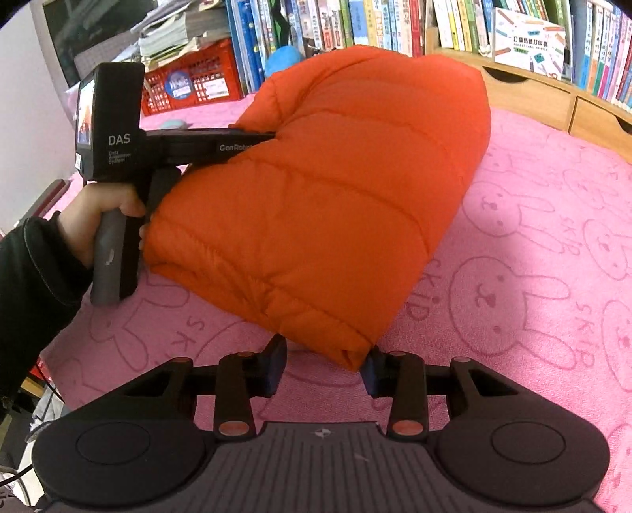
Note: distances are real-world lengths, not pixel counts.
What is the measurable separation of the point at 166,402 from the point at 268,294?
6.8 cm

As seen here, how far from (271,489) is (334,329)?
0.271ft

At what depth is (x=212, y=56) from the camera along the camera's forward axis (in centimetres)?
44.6

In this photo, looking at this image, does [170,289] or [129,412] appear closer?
[129,412]

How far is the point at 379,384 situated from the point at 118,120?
189 mm

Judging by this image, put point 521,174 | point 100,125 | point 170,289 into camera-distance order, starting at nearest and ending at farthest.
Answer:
1. point 100,125
2. point 170,289
3. point 521,174

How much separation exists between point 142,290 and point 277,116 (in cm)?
19.7

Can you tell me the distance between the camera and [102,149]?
0.125m

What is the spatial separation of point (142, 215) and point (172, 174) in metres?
0.038

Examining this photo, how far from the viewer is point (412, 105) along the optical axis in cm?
15.3

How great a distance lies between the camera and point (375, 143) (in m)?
0.138

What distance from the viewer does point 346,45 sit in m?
0.415

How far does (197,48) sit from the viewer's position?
37.1 centimetres

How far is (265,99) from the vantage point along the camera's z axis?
0.248 m

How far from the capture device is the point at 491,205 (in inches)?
9.05

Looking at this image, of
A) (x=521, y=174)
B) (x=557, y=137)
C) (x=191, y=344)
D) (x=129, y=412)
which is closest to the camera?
(x=129, y=412)

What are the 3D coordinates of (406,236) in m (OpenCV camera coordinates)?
(0.037, -0.016, 0.127)

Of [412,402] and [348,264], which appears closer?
[412,402]

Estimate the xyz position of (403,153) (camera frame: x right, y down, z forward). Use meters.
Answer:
(0.041, -0.061, 0.138)

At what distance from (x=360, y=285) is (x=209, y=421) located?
0.114m

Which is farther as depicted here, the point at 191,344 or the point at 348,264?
the point at 191,344

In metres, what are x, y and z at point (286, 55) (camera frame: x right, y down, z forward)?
(-0.061, -0.377, 0.409)

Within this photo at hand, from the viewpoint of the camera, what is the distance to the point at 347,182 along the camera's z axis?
0.422 ft
